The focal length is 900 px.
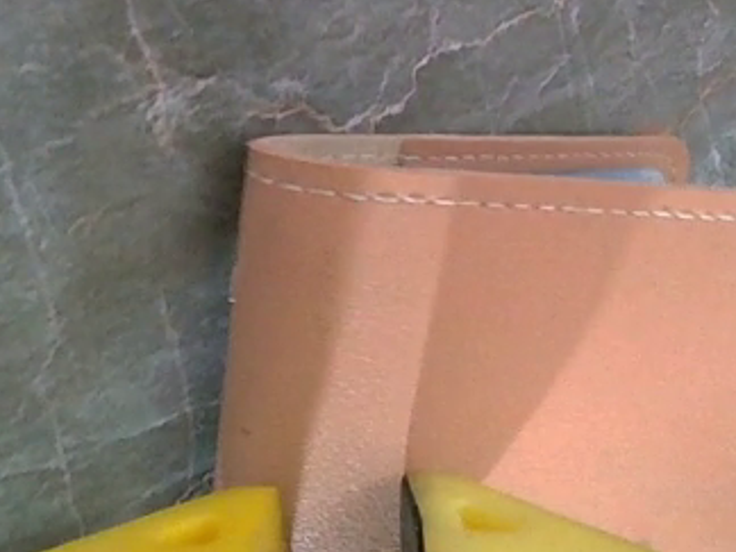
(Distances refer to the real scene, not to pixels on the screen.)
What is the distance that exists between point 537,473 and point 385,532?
1.8cm

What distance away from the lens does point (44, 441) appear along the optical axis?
3.56 inches

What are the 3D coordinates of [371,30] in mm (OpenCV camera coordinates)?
(0, -28, 102)

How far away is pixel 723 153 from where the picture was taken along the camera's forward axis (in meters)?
0.160

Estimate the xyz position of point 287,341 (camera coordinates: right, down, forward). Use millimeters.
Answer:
(-8, 6, 90)

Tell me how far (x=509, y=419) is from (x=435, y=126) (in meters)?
0.038

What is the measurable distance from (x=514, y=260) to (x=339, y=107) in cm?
2.7

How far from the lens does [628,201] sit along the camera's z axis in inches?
3.74

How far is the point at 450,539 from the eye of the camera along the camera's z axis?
0.256 ft

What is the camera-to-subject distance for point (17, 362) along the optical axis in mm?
86

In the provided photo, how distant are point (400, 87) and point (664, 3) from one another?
5.4 centimetres

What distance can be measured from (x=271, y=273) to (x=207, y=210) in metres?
0.011

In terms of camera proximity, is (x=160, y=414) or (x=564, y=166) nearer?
(x=160, y=414)

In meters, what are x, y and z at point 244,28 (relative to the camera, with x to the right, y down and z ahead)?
(-0.013, -0.026, 0.091)

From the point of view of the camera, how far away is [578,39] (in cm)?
12.5

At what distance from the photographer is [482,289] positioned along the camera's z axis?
3.62 inches

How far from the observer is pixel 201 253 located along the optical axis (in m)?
0.096

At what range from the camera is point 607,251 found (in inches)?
3.79

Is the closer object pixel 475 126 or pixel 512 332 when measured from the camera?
pixel 512 332

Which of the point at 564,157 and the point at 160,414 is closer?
the point at 160,414
